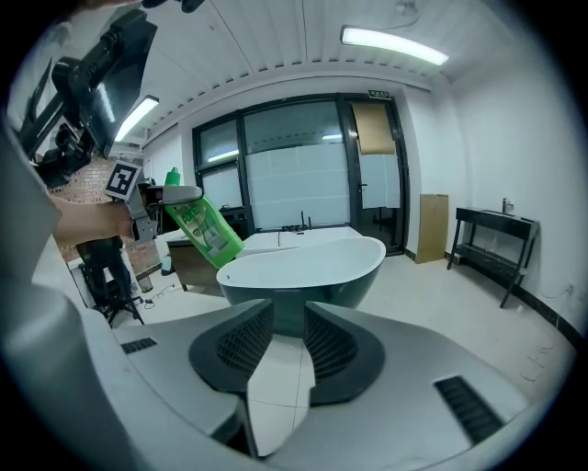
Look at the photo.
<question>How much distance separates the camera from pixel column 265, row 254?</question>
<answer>126.7 cm.</answer>
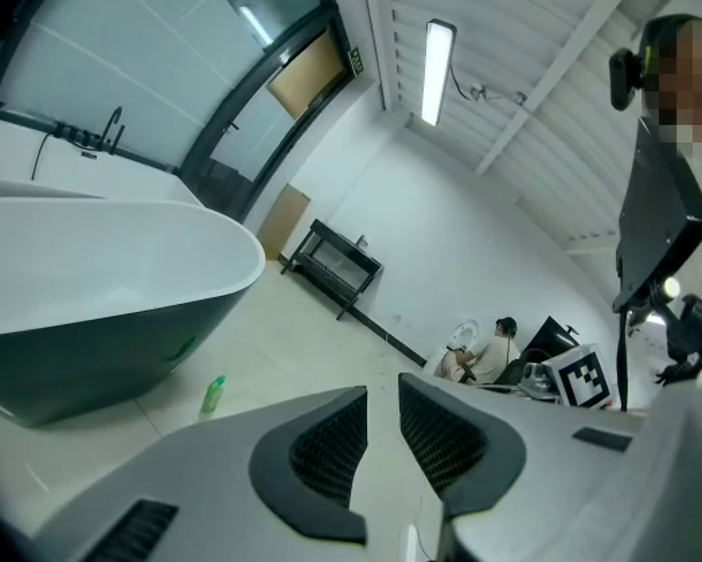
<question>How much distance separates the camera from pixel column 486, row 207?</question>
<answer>225.0 cm.</answer>
